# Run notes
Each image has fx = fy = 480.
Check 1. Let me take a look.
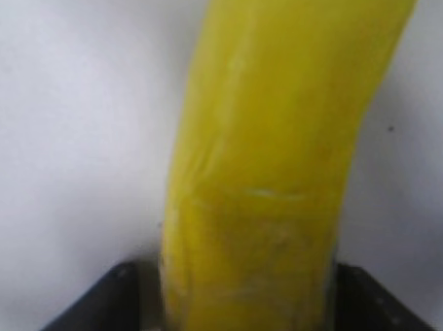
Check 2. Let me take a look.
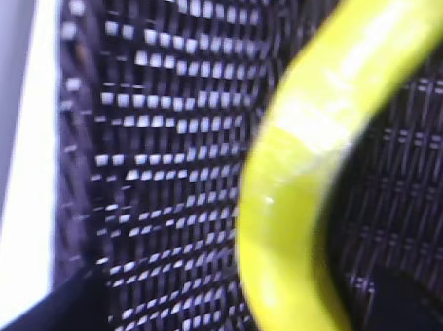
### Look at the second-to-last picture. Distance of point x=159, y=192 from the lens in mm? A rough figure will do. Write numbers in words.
One hundred seventeen millimetres.

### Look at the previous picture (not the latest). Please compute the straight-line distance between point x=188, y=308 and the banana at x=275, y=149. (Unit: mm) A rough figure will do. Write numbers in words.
Thirty-seven millimetres.

